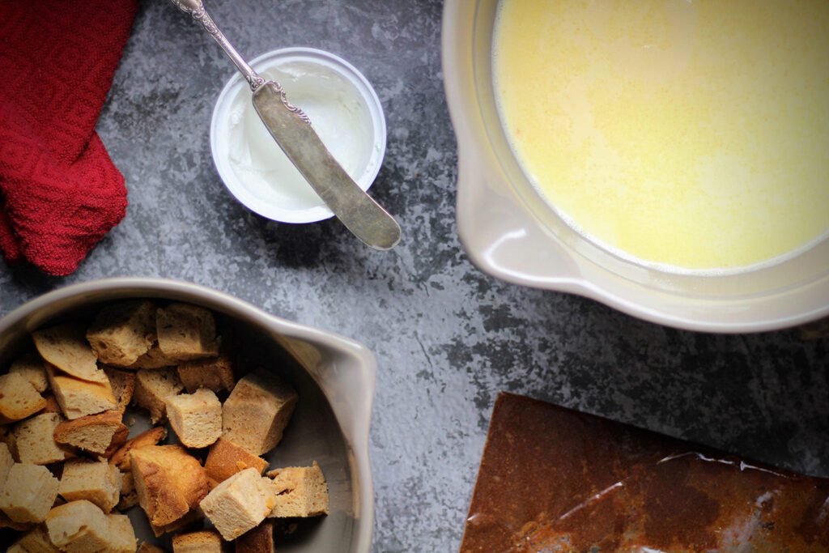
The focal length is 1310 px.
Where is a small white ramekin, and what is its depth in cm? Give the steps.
Pixel: (223, 137)
Endpoints: (231, 193), (359, 72)
Apparent span = sqrt((359 - 231)^2 + (193 - 72)^2) = 176 px
True span: about 8.8 cm
Depth = focal length * true span / apparent span = 1310 * 8.8 / 176 = 65.5 cm
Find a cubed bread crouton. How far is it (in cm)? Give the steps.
Pixel: (257, 411)
Endpoints: (241, 446), (275, 375)
Apparent span = sqrt((275 - 241)^2 + (446 - 375)^2) = 79 px
True span: about 3.9 cm
Depth = focal length * true span / apparent span = 1310 * 3.9 / 79 = 64.7 cm
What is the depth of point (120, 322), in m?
0.64
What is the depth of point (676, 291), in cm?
59.6
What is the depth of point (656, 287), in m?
0.59
